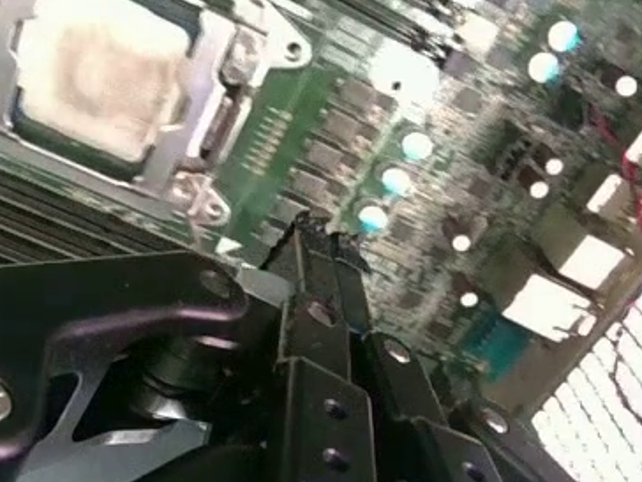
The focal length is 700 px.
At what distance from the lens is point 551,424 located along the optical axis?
0.717ft

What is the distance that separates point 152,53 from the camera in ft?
0.648

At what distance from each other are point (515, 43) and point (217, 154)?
0.093 metres

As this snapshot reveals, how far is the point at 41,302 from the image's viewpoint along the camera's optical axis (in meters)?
0.083

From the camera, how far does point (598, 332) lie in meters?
0.216

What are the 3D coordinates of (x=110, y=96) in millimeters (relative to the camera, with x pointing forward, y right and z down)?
(201, -61, -42)

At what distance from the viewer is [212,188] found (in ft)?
0.733

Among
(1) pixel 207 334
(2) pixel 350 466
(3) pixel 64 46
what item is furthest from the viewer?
(3) pixel 64 46

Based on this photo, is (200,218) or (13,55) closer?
(13,55)

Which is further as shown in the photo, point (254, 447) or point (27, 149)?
point (27, 149)

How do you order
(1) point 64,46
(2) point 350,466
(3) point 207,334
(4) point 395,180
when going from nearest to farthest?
(2) point 350,466 < (3) point 207,334 < (1) point 64,46 < (4) point 395,180

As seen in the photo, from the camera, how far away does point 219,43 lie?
199 mm

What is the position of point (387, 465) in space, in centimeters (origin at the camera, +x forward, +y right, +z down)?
(10.2, 1.0, 3.3)

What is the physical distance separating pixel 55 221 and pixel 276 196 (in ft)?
0.237

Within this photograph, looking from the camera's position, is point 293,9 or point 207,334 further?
point 293,9

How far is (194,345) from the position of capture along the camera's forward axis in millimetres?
104

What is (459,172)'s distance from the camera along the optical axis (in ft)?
0.748

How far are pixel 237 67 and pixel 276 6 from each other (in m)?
0.020

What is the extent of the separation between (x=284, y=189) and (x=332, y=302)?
102 millimetres

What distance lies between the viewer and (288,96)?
21.3cm

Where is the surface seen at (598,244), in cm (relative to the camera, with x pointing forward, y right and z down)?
(21.1, 8.1, 0.1)

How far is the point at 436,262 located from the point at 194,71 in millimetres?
101

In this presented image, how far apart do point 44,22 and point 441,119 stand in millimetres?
118
